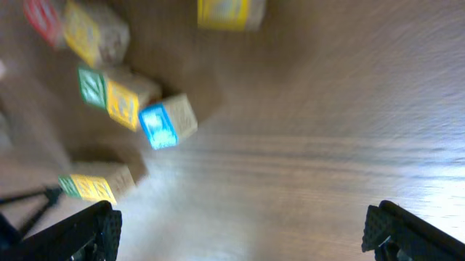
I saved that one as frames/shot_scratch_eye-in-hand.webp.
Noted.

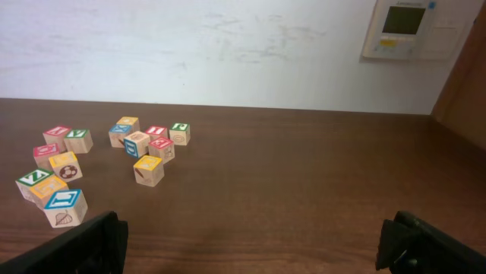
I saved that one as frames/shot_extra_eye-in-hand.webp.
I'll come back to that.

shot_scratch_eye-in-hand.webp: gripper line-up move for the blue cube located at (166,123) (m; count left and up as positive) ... +0.05, +0.00
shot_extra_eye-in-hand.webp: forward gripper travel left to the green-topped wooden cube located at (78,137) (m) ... 0.29
